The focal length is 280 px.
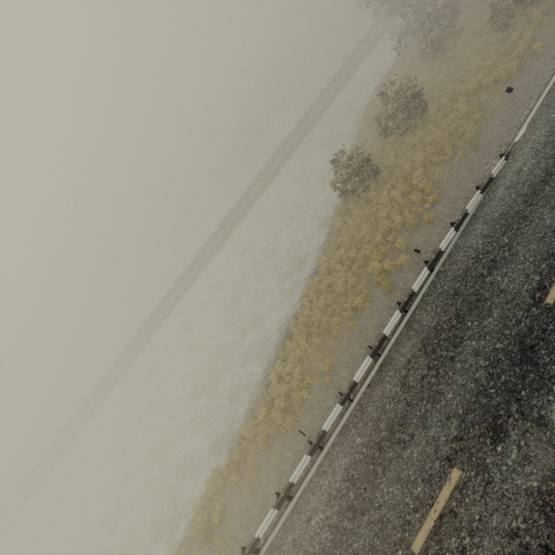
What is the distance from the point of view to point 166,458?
18.2 meters

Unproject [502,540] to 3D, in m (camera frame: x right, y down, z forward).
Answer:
(4.83, 5.65, 5.95)

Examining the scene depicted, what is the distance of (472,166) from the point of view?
13055mm

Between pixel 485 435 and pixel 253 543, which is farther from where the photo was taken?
pixel 253 543

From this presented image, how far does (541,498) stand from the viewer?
591 cm

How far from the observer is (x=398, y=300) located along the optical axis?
460 inches

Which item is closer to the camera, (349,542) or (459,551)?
(459,551)

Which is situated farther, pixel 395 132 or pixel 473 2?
pixel 473 2

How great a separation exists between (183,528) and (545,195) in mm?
20637

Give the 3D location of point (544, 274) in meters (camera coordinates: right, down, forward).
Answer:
(7.90, -0.09, 8.22)

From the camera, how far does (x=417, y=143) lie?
17.5m

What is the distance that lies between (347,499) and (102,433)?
31.0 metres

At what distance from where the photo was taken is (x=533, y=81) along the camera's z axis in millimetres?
13383

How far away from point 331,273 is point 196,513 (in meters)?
13.4

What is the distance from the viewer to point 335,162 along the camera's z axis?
17922mm

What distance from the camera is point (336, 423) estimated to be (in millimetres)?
10461

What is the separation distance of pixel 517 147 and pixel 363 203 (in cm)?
771

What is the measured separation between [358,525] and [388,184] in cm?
1598

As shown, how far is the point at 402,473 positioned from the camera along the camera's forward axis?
7.88 metres

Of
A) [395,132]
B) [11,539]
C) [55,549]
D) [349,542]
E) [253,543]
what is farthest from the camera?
[11,539]

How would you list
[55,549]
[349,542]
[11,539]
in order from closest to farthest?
[349,542], [55,549], [11,539]

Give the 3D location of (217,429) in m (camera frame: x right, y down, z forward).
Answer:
(-3.46, 8.75, 15.95)
